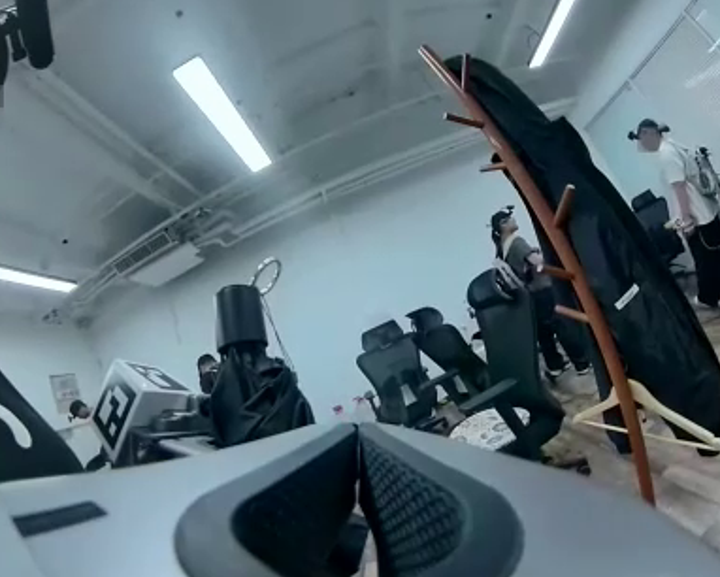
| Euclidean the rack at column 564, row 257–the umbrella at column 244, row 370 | 63 centimeters. |
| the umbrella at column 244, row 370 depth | 20 centimeters. |
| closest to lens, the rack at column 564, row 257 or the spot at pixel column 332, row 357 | The rack at column 564, row 257. |
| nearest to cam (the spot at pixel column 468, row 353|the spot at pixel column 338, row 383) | The spot at pixel column 468, row 353. |
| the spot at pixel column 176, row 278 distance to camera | 382 centimeters. |
